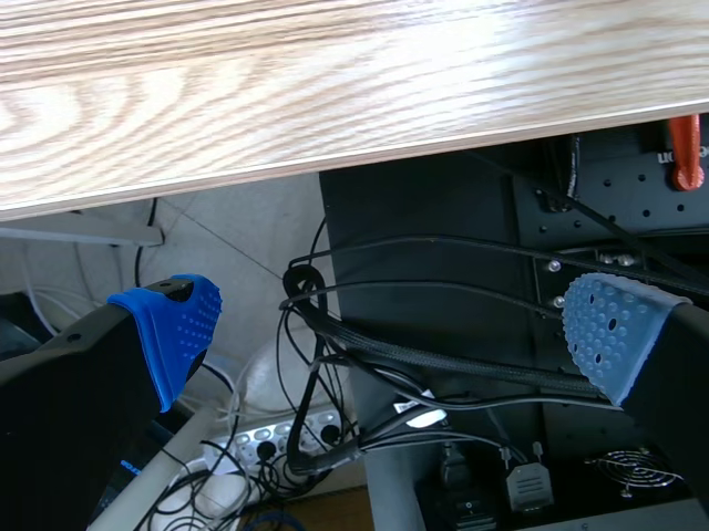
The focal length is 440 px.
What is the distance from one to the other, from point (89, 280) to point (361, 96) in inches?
34.32

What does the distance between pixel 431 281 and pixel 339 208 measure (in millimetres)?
99

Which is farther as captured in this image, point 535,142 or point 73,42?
point 535,142

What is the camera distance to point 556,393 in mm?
352

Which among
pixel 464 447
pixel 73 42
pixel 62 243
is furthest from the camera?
pixel 62 243

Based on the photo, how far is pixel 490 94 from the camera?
0.452ft

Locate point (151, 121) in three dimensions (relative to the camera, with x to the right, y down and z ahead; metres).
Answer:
(-0.064, -0.048, 0.134)

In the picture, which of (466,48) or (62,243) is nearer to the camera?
(466,48)

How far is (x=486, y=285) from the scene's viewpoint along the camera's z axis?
0.371 m

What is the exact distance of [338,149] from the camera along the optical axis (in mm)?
137

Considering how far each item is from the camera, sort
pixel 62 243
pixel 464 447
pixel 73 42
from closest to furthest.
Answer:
pixel 73 42 < pixel 464 447 < pixel 62 243

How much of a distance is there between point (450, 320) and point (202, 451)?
2.218ft

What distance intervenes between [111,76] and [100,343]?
0.322 ft

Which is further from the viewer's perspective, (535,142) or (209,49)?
(535,142)

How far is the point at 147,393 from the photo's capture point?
0.089 metres

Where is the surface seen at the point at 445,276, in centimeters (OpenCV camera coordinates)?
(7.5, 0.1, 37.0)

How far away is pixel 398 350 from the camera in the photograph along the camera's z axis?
0.349 meters

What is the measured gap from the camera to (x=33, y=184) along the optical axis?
13.3cm

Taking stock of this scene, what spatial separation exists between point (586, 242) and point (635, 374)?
0.310 metres

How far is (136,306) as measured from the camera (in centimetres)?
8.5

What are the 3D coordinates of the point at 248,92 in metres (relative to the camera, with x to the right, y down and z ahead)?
(-0.034, -0.057, 0.135)

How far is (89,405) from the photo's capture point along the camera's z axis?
7.3 centimetres
